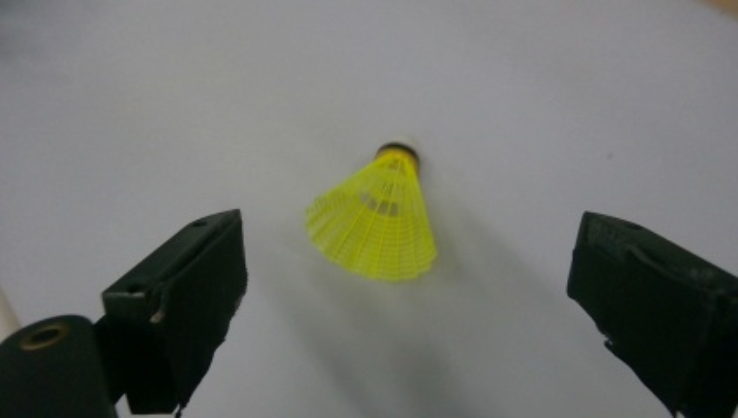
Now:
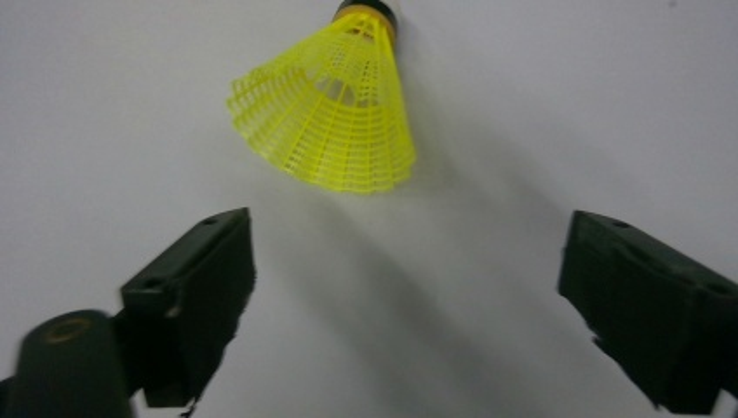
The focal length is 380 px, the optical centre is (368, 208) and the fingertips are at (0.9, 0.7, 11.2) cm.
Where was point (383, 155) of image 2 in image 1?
[410, 252]
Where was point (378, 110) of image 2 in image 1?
[405, 219]
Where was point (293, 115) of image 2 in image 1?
[343, 221]
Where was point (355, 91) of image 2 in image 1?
[388, 205]
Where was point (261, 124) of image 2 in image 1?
[322, 226]
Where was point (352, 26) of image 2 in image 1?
[388, 163]
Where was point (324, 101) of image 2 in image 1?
[365, 211]
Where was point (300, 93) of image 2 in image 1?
[349, 205]
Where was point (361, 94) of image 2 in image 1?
[392, 207]
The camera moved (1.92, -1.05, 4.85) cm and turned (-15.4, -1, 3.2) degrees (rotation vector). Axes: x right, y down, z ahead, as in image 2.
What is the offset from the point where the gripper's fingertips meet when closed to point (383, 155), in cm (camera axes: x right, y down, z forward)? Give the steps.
Same point in image 1: (410, 252)
Lens distortion: small
Corrected for the turn = (410, 252) rotated by (15.4, 1, -3.2) degrees = (417, 147)
Shift in x = 417 - 383 = 34 px
Pixels from centre = 417 - 368 = 49 px
Depth = (focal length × move right - pixels from centre × move ahead) / shift = (380 × 1.92 - 49 × 4.85) / 34 = (729.6 - 237.65) / 34 = 491.95 / 34 = 14.5 cm
Right of the camera = (x - centre x) × depth / focal length = (383 - 368) × 14.5 / 380 = 0.6 cm
Down from the camera = (y - centre y) × depth / focal length = (155 - 208) × 14.5 / 380 = -2.0 cm
From the fingertips = (right, down, depth) - fingertips = (0.6, -2.0, 14.5) - (0.9, 0.7, 11.2) = (-0.3, -2.7, 3.3) cm
Between the fingers? no
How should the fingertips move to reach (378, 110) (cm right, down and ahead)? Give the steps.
Same point in image 1: (405, 219)
Lens distortion: small
Corrected for the turn = (405, 219) rotated by (15.4, 1, -3.2) degrees = (411, 113)
Shift in x = 411 - 378 = 33 px
Pixels from centre = 411 - 368 = 43 px
Depth = (focal length × move right - pixels from centre × move ahead) / shift = (380 × 1.92 - 43 × 4.85) / 33 = (729.6 - 208.55) / 33 = 521.05 / 33 = 15.8 cm
Right of the camera = (x - centre x) × depth / focal length = (378 - 368) × 15.8 / 380 = 0.4 cm
Down from the camera = (y - centre y) × depth / focal length = (110 - 208) × 15.8 / 380 = -4.1 cm
From the fingertips = (right, down, depth) - fingertips = (0.4, -4.1, 15.8) - (0.9, 0.7, 11.2) = (-0.5, -4.8, 4.6) cm
Between the fingers? no
